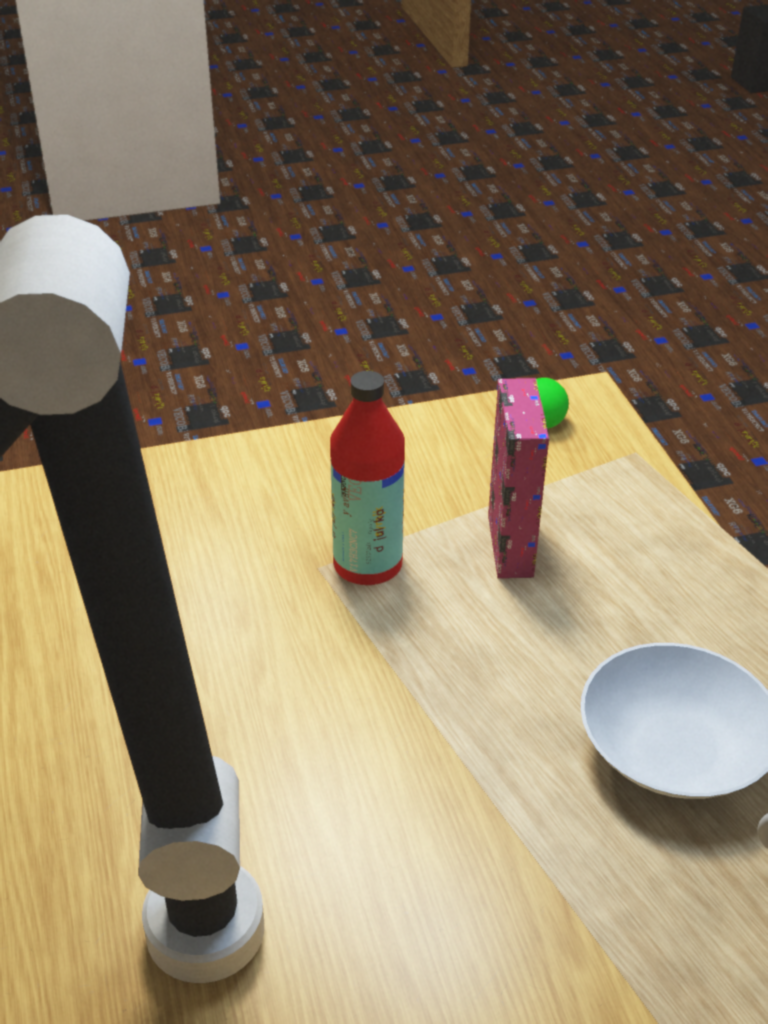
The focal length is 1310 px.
Q: How far away from the viewer does the box seen at (517, 477) sit in mm? No need to be exact. Answer in JSON.
A: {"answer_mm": 1207}
Q: is the surface at (475, 512) nearer to camera compared to the bowl seen at (678, 720)
Answer in JSON.
A: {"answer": false}
Q: how far is the bottle seen at (367, 486) from the bowl seen at (678, 720) in real life
Answer in mm. No need to be exact. Answer in JSON.
A: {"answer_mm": 347}
